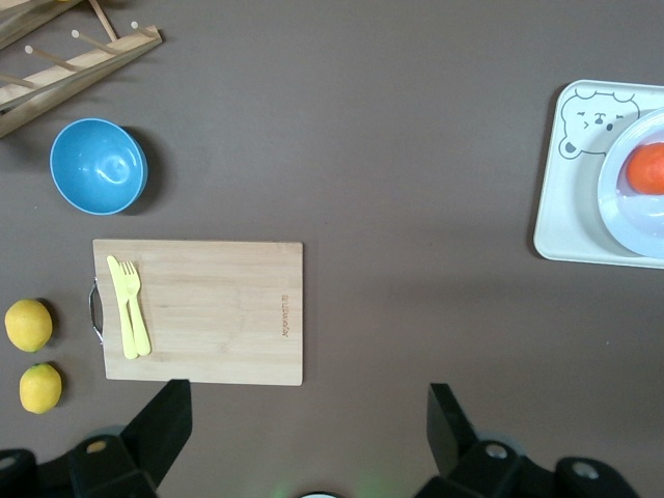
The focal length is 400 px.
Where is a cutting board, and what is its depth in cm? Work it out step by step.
Location: (220, 301)
Endpoints: (103, 311), (302, 314)
Size in pixels = √((302 - 103)² + (314 - 311)²) = 199 px
Real size ≈ 32.5 cm
Distance = focal length · real size / size in pixels = 400 · 32.5 / 199 = 65.3 cm
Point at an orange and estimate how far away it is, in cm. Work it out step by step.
Location: (644, 171)
Endpoints: (644, 145), (644, 193)
Size in pixels = 193 - 145 = 48 px
Real size ≈ 6.9 cm
Distance = focal length · real size / size in pixels = 400 · 6.9 / 48 = 57.5 cm
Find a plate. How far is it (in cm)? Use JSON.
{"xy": [633, 215], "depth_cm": 61.9}
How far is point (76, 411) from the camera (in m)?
0.69
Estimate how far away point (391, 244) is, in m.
0.63
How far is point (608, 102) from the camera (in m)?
0.59
